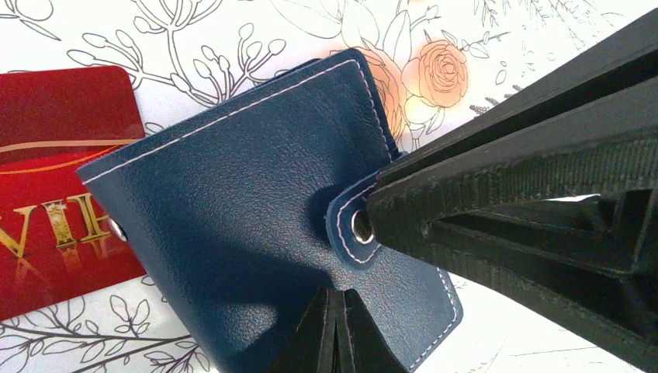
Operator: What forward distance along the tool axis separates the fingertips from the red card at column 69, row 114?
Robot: 0.007 metres
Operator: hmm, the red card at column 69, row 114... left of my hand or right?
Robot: Left
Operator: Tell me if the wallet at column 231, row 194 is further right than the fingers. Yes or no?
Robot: No
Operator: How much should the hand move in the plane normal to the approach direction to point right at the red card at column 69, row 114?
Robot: 0.065 metres to the left and 0.053 metres up
